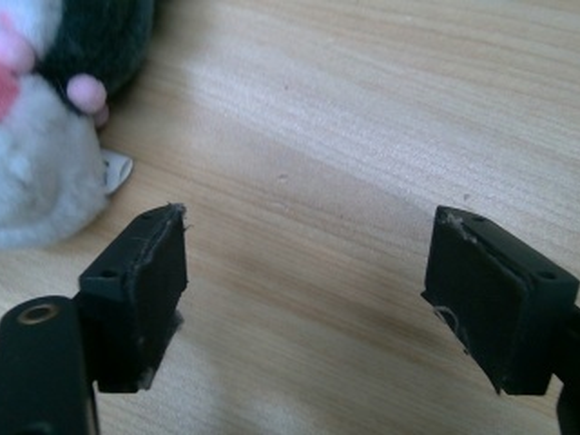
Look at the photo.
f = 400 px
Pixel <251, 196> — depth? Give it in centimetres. Roughly 12.6 cm.
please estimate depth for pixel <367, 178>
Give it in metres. Estimated at 0.127 m.
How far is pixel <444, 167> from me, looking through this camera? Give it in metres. Roughly 0.127 m.
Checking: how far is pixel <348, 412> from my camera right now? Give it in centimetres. Approximately 11.5 cm.
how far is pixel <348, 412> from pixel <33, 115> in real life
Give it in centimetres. About 11.6 cm, straight-line.
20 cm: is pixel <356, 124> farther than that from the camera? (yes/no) No.
